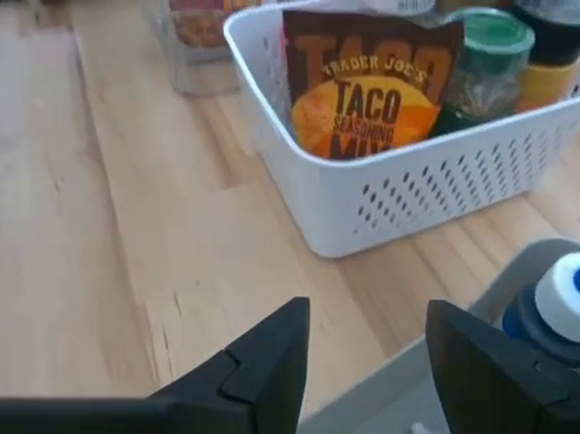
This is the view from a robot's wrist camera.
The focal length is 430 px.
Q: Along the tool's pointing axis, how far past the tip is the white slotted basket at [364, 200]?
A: Looks like 108 mm.
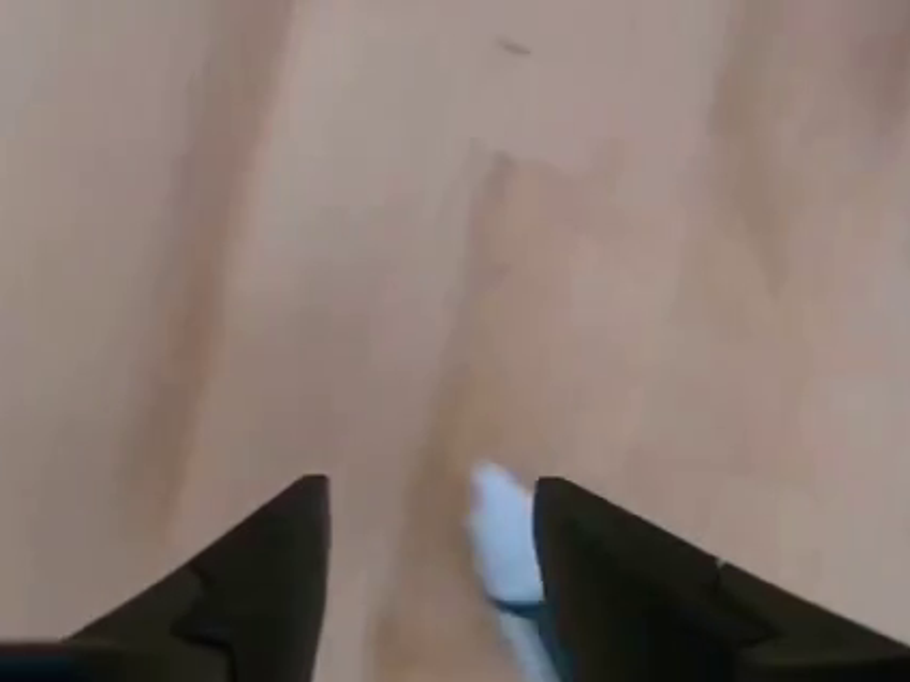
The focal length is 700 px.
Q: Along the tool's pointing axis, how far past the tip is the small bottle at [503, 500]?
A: Looks like 36 mm.
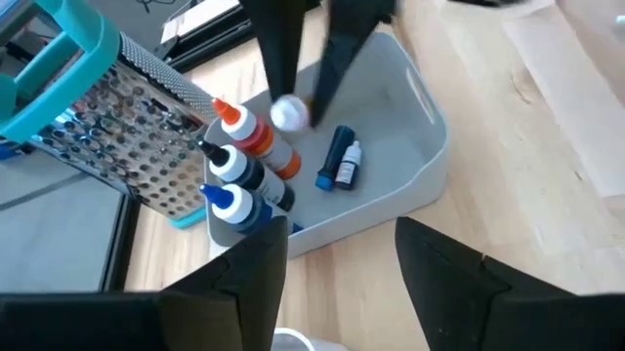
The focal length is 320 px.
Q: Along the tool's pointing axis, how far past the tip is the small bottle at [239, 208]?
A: Looks like 112 mm.
